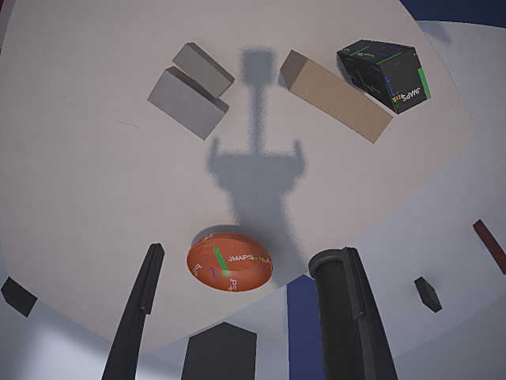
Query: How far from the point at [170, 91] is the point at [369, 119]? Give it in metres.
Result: approx. 0.229m
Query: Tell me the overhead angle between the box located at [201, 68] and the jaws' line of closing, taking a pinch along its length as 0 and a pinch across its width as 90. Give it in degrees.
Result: approx. 44 deg
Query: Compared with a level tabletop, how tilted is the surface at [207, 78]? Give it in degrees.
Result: approx. 0 deg
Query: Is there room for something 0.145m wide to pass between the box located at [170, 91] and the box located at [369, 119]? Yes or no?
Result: no
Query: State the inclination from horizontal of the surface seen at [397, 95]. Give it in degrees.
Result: approx. 1 deg
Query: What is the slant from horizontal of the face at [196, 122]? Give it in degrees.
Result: approx. 0 deg
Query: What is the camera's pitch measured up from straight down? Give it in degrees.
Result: approx. 35 deg
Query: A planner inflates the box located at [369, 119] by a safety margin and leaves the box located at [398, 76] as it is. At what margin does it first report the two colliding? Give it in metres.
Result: approx. 0.006m
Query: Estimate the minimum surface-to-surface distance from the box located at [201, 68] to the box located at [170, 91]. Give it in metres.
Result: approx. 0.007m
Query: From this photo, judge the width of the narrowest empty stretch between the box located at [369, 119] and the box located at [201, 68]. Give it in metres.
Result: approx. 0.059m
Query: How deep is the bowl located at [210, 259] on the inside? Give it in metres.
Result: approx. 0.037m
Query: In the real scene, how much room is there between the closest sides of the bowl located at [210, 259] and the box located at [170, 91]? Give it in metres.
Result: approx. 0.166m
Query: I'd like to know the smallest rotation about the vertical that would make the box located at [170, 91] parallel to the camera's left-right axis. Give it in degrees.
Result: approx. 39 deg
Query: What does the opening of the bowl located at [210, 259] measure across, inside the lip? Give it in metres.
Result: approx. 0.159m
